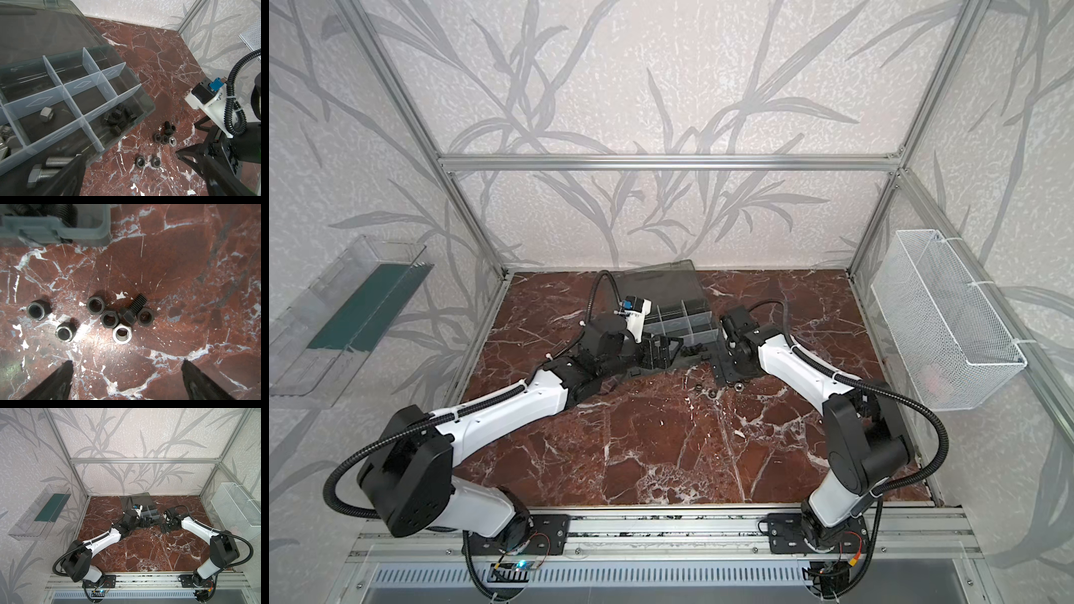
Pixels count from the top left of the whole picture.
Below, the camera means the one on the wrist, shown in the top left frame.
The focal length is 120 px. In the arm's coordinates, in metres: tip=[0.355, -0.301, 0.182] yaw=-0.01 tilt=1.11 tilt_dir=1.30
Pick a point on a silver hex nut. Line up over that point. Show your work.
Silver hex nut: at (46, 114)
Spot straight below the gripper: (102, 171)
Offset right in the image ≈ -0.111 m
Offset up in the image ≈ 0.077 m
Image right, in the arm's axes = (cos(yaw), sin(yaw)) = (cos(-0.01), sin(-0.01)) = (1.000, -0.010)
Image up, in the arm's axes = (-sin(yaw), cos(yaw)) = (0.010, 1.000)
Move = offset right × image right + offset up × image up = -0.111 × (1.000, -0.010) + 0.077 × (0.010, 1.000) = (-0.110, 0.078) m
Target = tip + move = (0.355, -0.301) + (-0.110, 0.078) = (0.245, -0.223) m
Distance to move = √((-0.110)² + 0.078²) = 0.135 m
Lined up already (within 0.02 m)? 0.135 ≥ 0.02, so no
